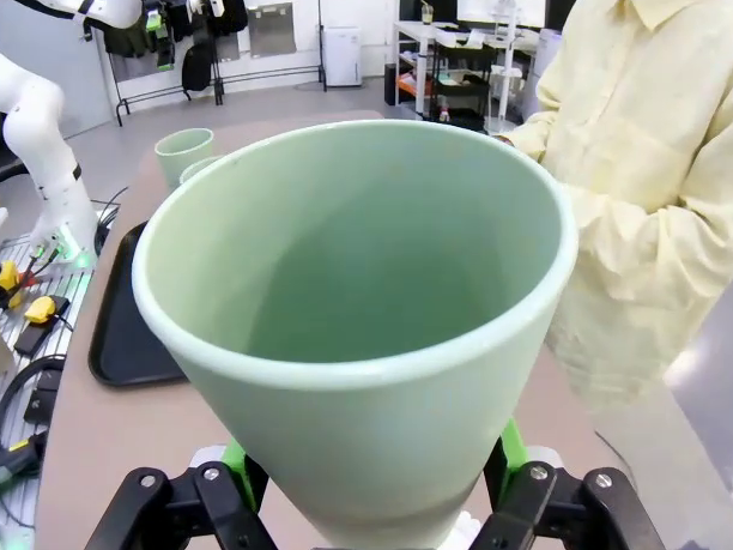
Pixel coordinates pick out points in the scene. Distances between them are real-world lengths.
**Question:** Please determine how far apart the spot at pixel <290, 72> and the spot at pixel <222, 309> are. Tell me briefly.
**Answer:** roughly 4.372 m

**Question:** Order the spot at pixel <62, 125> and the spot at pixel <436, 218> by distance to the camera: which is closest? Tell me briefly.
**Answer:** That's the spot at pixel <436, 218>.

**Question:** Depth reading at the spot at pixel <290, 72>? Tell me briefly.
**Answer:** Depth: 3.932 m.

